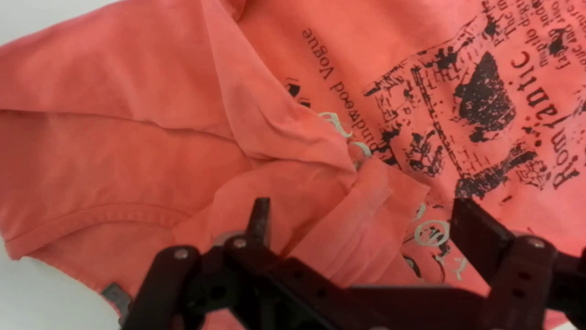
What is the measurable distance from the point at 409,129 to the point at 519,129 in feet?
0.244

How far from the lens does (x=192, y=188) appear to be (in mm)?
222

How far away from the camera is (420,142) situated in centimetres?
21.6

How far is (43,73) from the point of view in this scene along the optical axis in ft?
0.605

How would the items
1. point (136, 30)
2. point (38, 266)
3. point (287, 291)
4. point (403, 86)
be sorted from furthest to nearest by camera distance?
point (38, 266) → point (403, 86) → point (136, 30) → point (287, 291)

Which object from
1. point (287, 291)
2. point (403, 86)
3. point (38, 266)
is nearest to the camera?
point (287, 291)

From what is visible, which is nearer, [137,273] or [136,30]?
[136,30]

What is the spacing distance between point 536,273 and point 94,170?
230 millimetres

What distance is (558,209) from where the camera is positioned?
0.773 ft

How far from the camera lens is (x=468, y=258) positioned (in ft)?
0.471

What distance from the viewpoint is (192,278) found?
0.102 m

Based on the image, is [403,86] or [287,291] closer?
[287,291]

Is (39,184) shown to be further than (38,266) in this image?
No

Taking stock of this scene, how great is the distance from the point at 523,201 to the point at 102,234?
0.290 meters

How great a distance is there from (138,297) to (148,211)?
5.76 inches

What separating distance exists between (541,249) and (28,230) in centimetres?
27.8

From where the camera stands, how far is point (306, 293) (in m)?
0.085

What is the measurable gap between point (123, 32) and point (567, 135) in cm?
27.8

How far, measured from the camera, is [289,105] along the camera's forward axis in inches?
7.43

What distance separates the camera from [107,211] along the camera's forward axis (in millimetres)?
222

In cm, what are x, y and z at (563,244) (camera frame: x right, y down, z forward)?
(19.6, 5.8, 24.5)

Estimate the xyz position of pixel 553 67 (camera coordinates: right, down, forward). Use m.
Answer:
(0.159, -0.060, 0.207)

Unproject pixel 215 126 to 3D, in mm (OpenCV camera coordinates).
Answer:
(-49, -24, 209)
